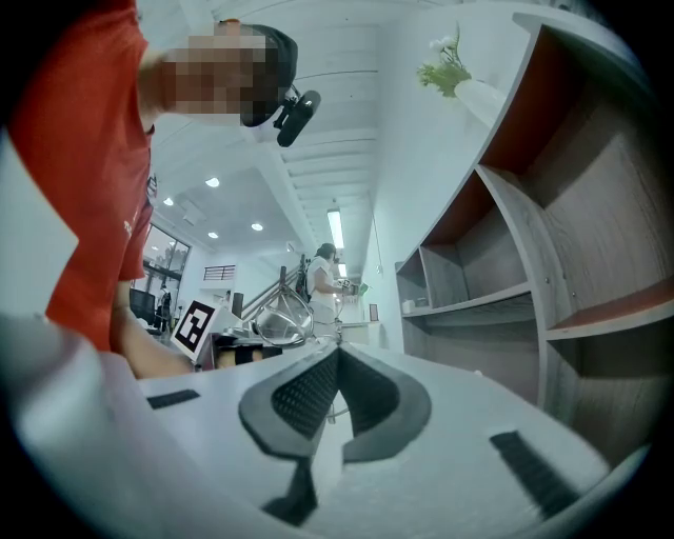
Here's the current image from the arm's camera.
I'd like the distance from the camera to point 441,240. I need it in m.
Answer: around 0.446m
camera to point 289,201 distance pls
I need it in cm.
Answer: around 220.5cm
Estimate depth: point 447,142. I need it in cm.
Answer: around 40.8cm
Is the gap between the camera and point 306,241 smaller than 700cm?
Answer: yep
